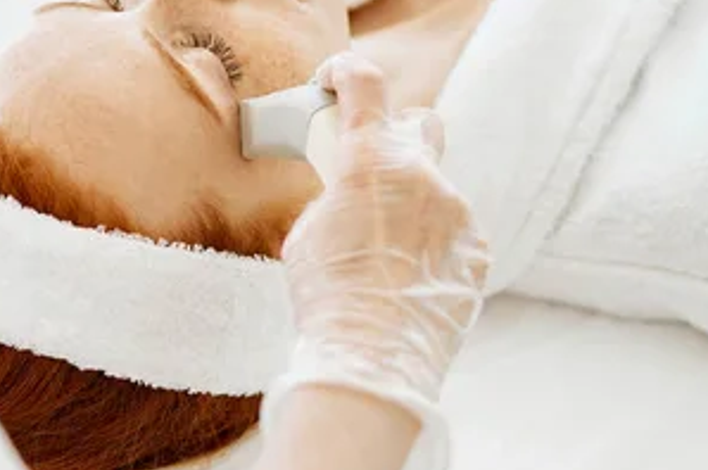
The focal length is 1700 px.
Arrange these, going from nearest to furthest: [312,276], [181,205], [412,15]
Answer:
[312,276], [181,205], [412,15]

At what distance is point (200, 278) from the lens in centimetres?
114

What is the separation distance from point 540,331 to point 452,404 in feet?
0.37

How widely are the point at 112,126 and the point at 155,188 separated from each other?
0.17ft

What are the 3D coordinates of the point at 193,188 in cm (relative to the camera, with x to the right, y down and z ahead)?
(-11, -3, 117)

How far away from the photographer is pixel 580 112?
4.45 ft

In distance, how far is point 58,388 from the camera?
1.14 metres

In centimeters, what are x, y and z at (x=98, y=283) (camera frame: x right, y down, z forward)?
(-17, 3, 112)

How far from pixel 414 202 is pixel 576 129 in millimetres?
387

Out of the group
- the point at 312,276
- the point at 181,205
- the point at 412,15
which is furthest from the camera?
the point at 412,15

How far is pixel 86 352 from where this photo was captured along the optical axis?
3.68 ft

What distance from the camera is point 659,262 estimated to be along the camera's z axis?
129 cm

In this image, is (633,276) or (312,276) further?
(633,276)

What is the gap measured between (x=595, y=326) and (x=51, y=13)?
1.62 ft

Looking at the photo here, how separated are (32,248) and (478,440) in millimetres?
365

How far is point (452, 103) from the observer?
4.42 feet

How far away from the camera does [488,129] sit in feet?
4.38

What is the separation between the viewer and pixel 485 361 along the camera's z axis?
1.34 m

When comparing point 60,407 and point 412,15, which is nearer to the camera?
point 60,407

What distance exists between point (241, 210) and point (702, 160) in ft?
1.14

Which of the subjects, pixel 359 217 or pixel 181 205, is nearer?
pixel 359 217

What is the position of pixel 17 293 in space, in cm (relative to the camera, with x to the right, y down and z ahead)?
(-22, 4, 112)

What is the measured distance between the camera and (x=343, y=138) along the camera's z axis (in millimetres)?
1043
